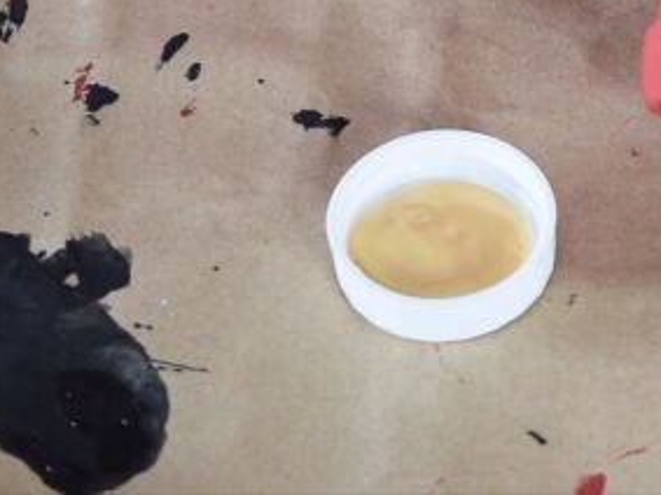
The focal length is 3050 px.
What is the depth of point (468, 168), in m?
0.616
